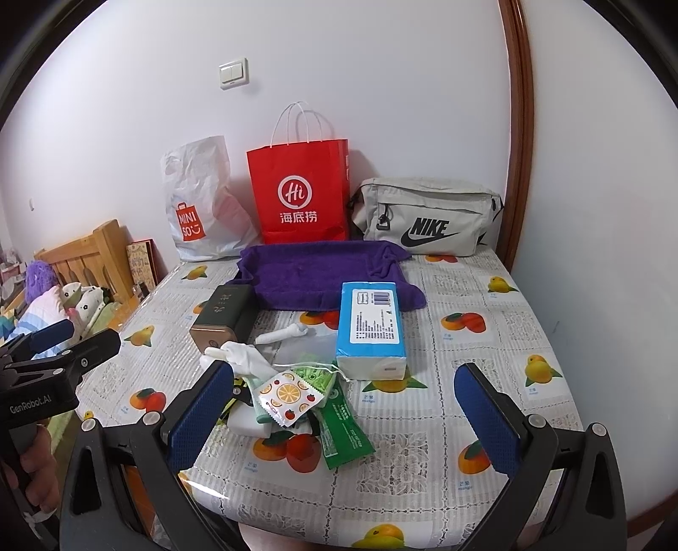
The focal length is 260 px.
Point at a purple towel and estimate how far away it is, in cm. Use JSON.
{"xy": [321, 271], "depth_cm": 58.0}
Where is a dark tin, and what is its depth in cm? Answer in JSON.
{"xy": [223, 316], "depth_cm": 37.5}
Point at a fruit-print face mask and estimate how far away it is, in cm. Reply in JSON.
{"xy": [288, 396], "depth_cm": 28.2}
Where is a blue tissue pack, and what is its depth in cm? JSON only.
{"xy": [370, 326], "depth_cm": 35.3}
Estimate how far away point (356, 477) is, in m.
0.23
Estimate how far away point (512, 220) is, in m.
0.66
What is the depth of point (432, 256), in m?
0.62
